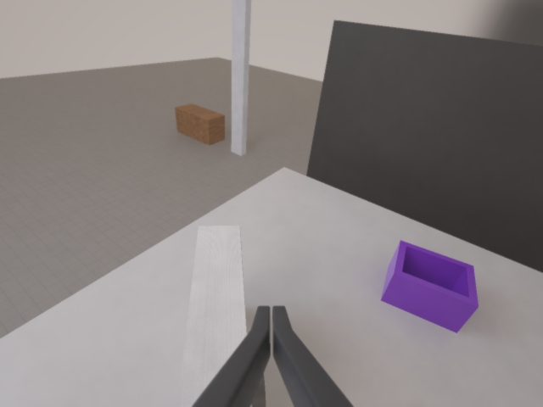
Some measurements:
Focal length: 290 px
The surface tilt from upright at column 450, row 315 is 0°.
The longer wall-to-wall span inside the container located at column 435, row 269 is 0.067 meters.
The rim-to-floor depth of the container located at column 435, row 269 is 0.040 meters.
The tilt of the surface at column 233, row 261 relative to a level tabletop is 0°.
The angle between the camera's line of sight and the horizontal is 35°.
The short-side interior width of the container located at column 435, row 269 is 0.048 meters.
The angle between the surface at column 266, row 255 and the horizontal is 0°.
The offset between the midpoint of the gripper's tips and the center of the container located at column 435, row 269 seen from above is 0.240 meters.
